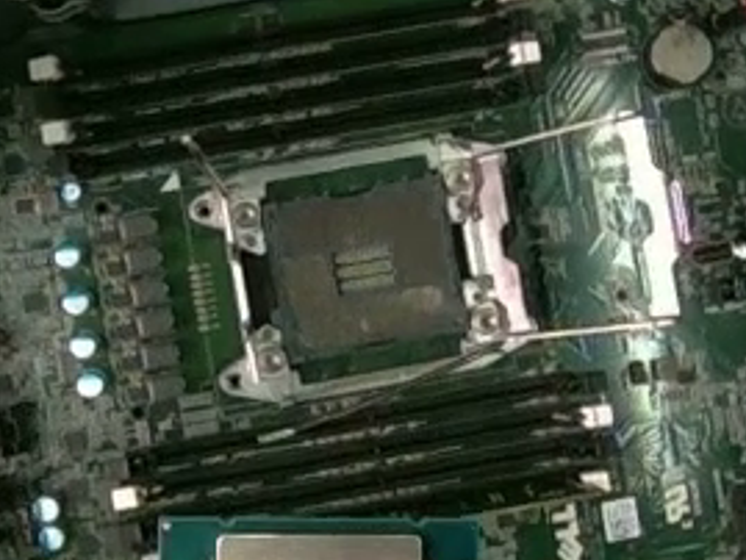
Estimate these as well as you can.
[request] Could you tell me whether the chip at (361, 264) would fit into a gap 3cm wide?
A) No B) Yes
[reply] A
